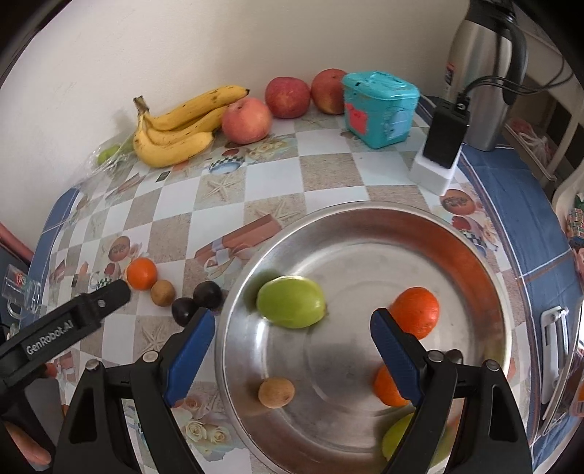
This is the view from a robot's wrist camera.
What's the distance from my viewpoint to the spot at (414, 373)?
Approximately 6.5 cm.
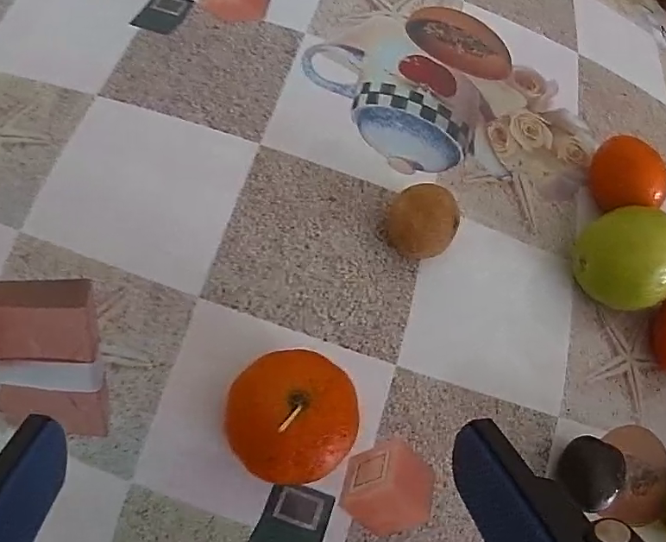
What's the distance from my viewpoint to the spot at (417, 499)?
Approximately 15.4 cm.
